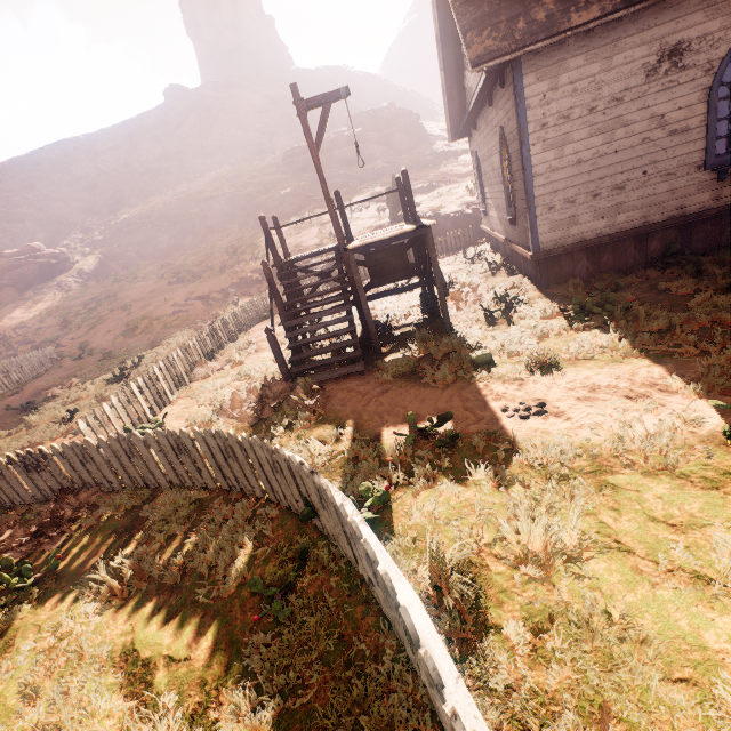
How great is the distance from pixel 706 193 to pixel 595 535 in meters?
8.83

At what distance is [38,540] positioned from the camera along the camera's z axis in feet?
16.2

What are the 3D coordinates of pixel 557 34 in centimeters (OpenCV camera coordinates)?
(358, -615, 679)

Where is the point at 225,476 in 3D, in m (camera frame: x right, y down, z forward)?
(-1.94, 1.54, 5.07)

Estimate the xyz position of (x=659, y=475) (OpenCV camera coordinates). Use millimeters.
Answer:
(2728, 1022, 3391)

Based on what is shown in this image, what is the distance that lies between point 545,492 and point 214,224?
4583 cm

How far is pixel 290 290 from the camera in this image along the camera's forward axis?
8.62 metres

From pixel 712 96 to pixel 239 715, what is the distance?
464 inches

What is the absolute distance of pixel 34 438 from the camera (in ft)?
30.6

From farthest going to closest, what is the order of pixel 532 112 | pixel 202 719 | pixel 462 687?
pixel 532 112, pixel 202 719, pixel 462 687

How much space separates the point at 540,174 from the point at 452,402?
19.9 ft

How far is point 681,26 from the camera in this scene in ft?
22.5

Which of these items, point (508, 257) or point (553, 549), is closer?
point (553, 549)

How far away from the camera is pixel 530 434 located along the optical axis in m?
4.42

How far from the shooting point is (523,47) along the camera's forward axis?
22.7 ft

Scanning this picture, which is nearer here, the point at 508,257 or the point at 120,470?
the point at 120,470

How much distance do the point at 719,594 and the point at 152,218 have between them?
54509 mm

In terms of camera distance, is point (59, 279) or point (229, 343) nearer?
point (229, 343)

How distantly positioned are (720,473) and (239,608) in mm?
4483

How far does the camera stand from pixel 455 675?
171 centimetres

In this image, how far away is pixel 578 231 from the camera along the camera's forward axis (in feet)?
27.9

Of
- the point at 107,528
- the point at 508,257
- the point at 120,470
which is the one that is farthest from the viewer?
the point at 508,257

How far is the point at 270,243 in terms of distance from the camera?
29.9 feet
